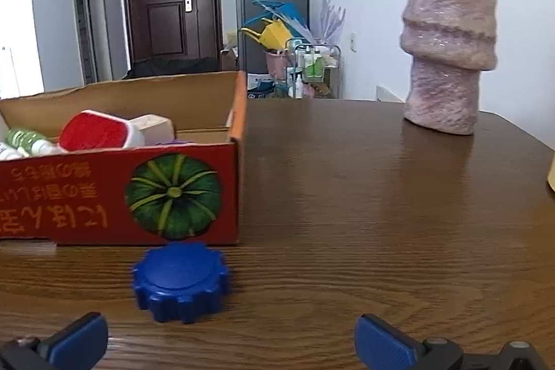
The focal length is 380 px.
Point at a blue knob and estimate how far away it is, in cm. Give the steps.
Position in the image: (181, 281)
Edges: (133, 284), (228, 281)
Size in the image = sqrt((228 - 133)**2 + (284 - 281)**2) = 95 px
Actual size ~ 5.1 cm
Distance from the camera = focal length * actual size / size in the image = 380 * 5.1 / 95 = 20.4 cm
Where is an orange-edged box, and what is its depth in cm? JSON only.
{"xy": [155, 195], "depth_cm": 22.5}
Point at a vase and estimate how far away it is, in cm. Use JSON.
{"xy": [449, 33], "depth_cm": 35.8}
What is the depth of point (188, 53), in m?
4.33
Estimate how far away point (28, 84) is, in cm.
239.5
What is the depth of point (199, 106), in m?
0.41
